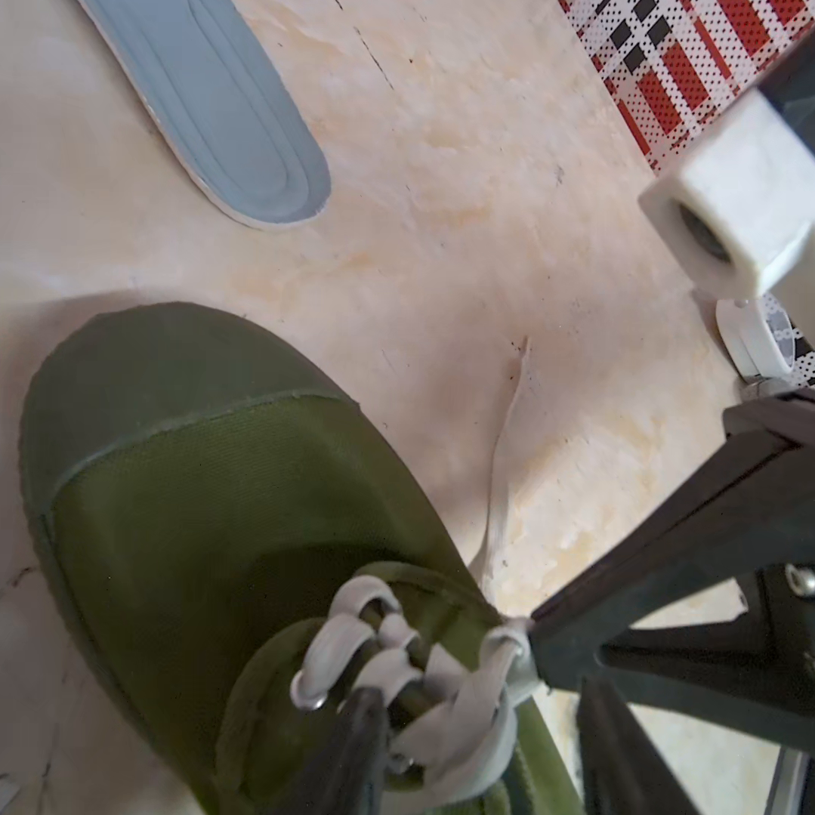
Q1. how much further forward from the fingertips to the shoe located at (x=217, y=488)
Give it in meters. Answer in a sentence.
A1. Along the tool axis, the shoe located at (x=217, y=488) sits beyond the tool tip by 0.051 m.

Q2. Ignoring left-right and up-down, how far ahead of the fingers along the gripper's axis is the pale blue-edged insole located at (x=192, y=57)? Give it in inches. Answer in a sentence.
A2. Projected onto the approach axis, the distance from the fingertips to the pale blue-edged insole located at (x=192, y=57) comes to 7.8 in.

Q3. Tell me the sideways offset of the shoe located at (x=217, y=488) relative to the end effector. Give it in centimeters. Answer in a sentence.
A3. Lining my fingers up with the shoe located at (x=217, y=488) takes a sideways move of 7.0 cm left.

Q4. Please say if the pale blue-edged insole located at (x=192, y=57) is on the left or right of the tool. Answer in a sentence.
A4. Relative to the gripper, the pale blue-edged insole located at (x=192, y=57) is on the left.

